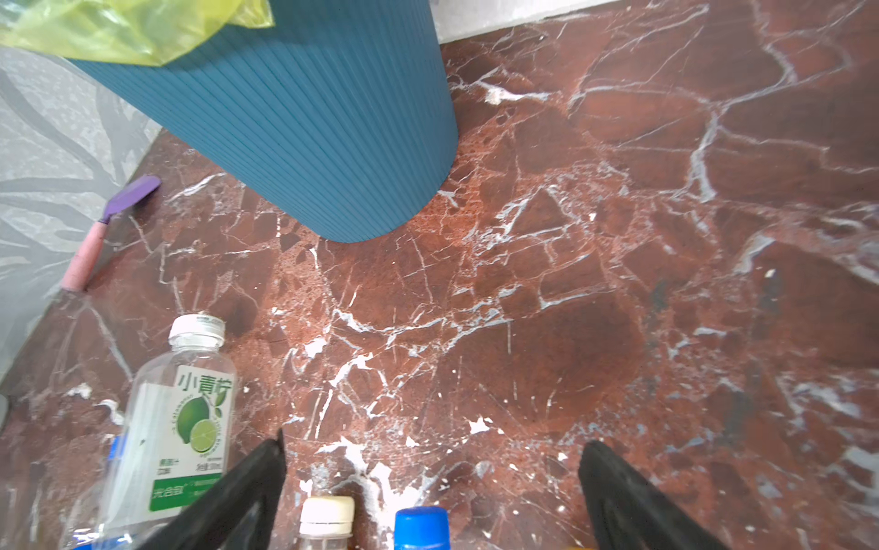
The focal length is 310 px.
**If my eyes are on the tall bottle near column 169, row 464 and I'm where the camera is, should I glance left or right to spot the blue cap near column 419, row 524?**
right

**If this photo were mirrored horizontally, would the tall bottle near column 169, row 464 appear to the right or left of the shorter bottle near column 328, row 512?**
right

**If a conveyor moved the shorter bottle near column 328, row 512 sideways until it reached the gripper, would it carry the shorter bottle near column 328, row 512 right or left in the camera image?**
right

